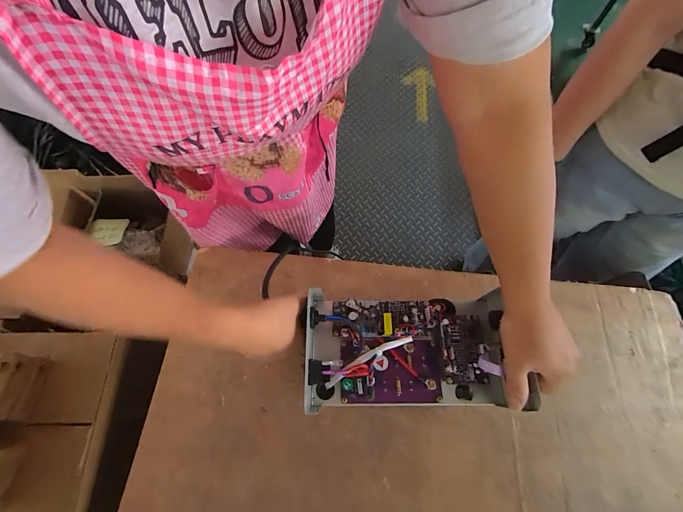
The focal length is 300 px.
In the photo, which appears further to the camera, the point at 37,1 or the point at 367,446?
the point at 367,446

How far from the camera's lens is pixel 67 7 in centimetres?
14.3

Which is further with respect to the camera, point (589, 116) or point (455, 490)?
point (455, 490)

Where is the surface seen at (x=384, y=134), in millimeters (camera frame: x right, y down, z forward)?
(212, -591, 1457)

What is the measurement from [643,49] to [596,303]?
0.441m

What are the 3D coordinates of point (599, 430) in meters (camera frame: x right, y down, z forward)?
(0.449, 0.304, 0.519)

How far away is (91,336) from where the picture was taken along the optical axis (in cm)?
83.2

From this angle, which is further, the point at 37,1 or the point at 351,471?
the point at 351,471

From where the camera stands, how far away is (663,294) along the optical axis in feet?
1.964

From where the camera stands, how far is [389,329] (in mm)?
400

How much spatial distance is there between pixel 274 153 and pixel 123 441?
830 mm

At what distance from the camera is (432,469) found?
507mm

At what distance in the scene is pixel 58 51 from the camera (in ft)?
0.502

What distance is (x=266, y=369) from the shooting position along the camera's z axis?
562 millimetres

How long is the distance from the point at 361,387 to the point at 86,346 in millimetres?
836

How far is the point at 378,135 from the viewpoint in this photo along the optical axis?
4.757ft

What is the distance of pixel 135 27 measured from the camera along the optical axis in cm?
15.4

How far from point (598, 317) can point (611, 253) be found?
175 millimetres

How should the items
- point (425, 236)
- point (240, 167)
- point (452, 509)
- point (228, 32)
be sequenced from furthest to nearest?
point (425, 236), point (452, 509), point (240, 167), point (228, 32)

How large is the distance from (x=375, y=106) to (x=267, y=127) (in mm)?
1408

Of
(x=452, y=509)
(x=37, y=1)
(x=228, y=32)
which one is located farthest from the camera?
(x=452, y=509)

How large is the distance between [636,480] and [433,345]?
43.1 cm

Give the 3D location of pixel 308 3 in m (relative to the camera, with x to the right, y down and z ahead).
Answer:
(-0.022, -0.169, 0.199)
